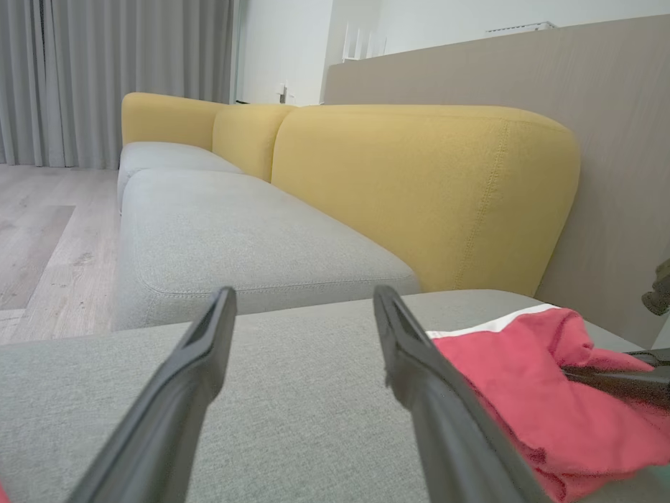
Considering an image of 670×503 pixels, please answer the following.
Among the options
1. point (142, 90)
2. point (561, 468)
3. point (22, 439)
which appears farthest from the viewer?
point (142, 90)

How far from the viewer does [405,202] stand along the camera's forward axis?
848 millimetres

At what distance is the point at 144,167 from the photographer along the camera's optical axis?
55.96 inches

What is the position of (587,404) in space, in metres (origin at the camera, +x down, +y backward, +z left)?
(0.113, -0.263, -0.186)

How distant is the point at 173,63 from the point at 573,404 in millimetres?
3578

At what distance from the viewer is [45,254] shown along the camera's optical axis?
122.1 cm

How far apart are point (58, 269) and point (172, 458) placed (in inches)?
56.31

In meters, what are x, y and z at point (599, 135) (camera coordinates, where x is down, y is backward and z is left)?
(-0.248, -0.799, -0.565)

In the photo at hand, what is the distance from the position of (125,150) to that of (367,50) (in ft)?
4.78

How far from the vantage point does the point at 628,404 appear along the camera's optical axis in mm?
273

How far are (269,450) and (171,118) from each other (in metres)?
2.61

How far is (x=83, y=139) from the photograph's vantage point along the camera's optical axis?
279.0cm

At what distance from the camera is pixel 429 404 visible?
0.232 feet

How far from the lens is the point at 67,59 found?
101.55 inches

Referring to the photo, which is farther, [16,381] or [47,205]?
[47,205]

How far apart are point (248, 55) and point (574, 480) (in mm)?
3189

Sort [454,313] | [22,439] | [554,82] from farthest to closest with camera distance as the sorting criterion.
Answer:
[554,82] → [454,313] → [22,439]

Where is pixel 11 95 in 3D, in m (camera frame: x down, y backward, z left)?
(-1.214, -2.466, 2.493)

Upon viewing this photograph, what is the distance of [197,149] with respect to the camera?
2.17m

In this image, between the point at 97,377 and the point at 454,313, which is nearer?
the point at 97,377

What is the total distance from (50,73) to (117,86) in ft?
1.57

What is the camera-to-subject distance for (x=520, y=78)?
0.96 metres

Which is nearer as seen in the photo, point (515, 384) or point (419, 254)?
point (515, 384)
